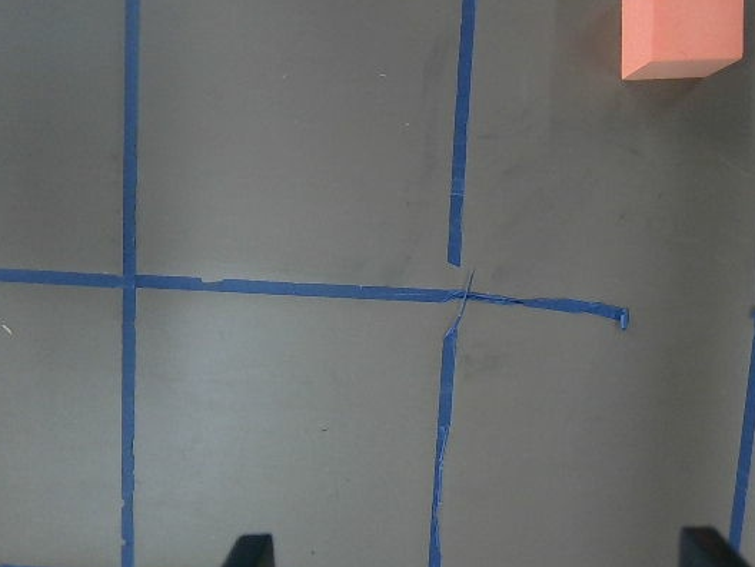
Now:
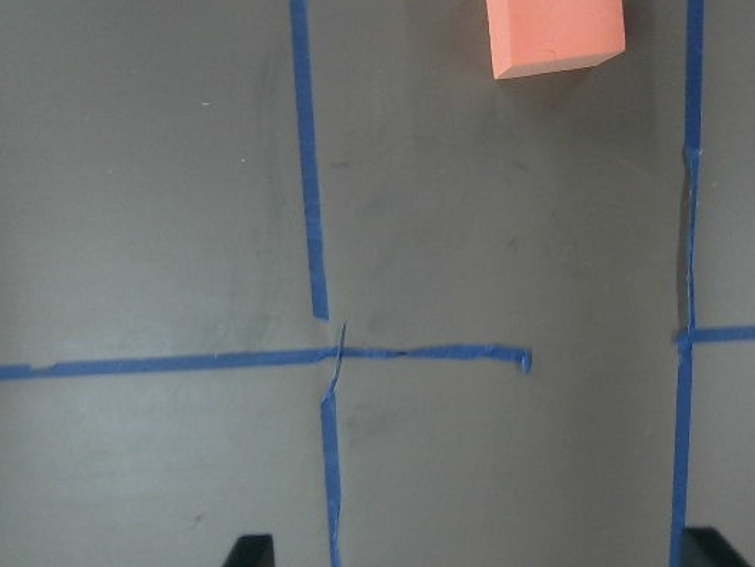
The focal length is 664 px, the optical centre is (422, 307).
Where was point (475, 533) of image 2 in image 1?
[562, 470]
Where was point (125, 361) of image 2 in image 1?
[282, 284]
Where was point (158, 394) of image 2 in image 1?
[306, 316]
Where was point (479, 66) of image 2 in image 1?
[610, 68]
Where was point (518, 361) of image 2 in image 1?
[617, 319]
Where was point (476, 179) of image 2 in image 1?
[598, 160]
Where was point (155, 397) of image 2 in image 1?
[303, 318]
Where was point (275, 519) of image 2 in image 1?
[389, 438]
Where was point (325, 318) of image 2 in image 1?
[457, 264]
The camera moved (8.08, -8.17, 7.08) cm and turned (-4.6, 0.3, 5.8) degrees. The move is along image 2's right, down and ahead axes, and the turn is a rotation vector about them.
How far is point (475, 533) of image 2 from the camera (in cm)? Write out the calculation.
Match in image 1: (562, 470)
Lens distortion: small
Corrected for the turn = (562, 470) rotated by (4.6, -0.3, -5.8) degrees = (569, 400)
Parallax in y = 400 - 533 = -133 px
Pixels from centre = 400 - 307 = 93 px
Depth = (focal length * move down - pixels from centre * move ahead) / parallax = (664 * (-8.17) - 93 * 7.08) / (-133) = (-5424.88 - 658.44) / (-133) = -6083.32 / (-133) = 45.7 cm
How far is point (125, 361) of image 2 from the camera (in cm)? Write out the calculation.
Match in image 1: (282, 284)
Lens distortion: small
Corrected for the turn = (282, 284) rotated by (4.6, -0.3, -5.8) degrees = (273, 245)
Parallax in x = 273 - 125 = 148 px
Pixels from centre = 273 - 422 = -149 px
Depth = (focal length * move right - pixels from centre * move ahead) / parallax = (664 * 8.08 - (-149) * 7.08) / 148 = (5365.12 - (-1054.92)) / 148 = 6420.04 / 148 = 43.4 cm
